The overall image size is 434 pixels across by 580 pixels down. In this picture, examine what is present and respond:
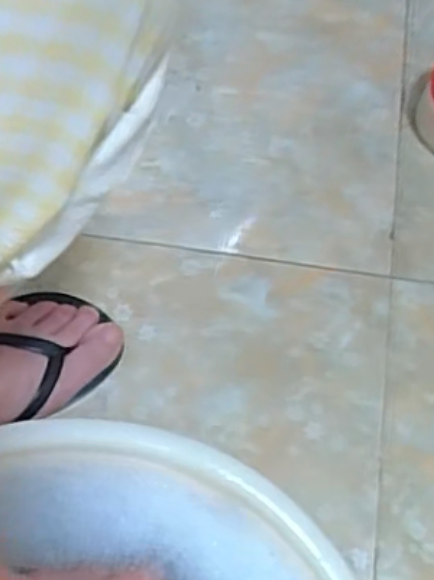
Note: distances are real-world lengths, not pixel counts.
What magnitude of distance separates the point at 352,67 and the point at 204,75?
12.6 cm

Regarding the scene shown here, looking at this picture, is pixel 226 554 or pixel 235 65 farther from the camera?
pixel 235 65

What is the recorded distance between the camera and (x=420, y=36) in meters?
0.739

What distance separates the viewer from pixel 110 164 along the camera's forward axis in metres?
0.317

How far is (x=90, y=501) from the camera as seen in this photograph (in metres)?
0.466

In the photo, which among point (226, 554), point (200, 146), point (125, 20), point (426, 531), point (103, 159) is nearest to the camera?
point (125, 20)

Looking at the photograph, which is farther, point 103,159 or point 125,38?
point 103,159

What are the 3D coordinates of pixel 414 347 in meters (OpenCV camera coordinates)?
(0.151, 0.046, 0.647)

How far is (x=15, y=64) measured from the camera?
0.816ft

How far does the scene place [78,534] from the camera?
461 millimetres

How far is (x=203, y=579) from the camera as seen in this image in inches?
17.92

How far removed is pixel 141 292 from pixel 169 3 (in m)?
0.371

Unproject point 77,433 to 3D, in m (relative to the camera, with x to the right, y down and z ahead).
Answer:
(-0.082, 0.084, 0.472)

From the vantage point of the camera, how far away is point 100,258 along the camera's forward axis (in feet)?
2.115

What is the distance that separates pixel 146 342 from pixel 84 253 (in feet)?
0.285

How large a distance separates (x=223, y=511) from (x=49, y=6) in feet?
1.028

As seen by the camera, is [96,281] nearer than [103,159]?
No

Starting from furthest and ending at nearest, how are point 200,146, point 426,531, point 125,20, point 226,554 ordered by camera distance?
point 200,146, point 426,531, point 226,554, point 125,20

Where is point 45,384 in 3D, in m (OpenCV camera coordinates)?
(-0.121, 0.066, 0.567)

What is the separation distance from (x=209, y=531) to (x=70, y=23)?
0.310 m

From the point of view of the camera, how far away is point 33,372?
56.2 cm

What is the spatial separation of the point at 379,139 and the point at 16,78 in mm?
495

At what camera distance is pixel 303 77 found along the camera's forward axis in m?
0.720
